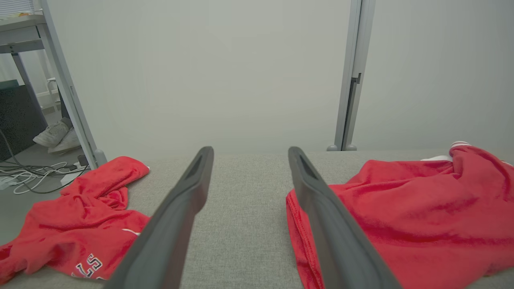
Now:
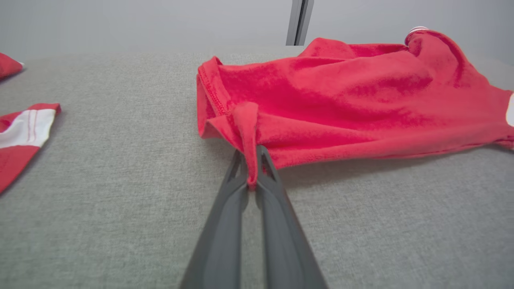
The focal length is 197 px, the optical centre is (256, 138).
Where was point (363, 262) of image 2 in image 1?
out of view
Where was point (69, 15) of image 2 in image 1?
[169, 121]
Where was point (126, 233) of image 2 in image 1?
out of view
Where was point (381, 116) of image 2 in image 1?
[433, 238]
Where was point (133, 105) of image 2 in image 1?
[234, 213]
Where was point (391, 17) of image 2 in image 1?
[432, 115]
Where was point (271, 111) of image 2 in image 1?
hidden
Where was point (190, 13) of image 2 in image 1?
[255, 120]
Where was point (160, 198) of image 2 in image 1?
out of view
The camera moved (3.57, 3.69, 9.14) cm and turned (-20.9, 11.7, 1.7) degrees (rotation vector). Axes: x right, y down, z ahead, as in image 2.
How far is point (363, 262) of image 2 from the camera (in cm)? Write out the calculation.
Same point in image 1: out of view, so can't triangulate
Depth ≈ 11.0 cm
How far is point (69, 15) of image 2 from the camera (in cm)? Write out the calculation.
Same point in image 1: (169, 121)
Lens distortion: too large to triangulate
Depth ≈ 50.2 cm
